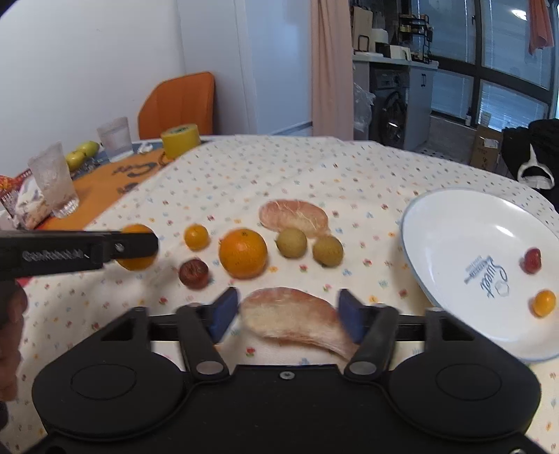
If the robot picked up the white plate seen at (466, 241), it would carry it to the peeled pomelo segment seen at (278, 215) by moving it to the left in the frame.
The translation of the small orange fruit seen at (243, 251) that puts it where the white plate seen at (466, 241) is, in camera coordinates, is 9 inches right, 0 inches up and 1 inch forward.
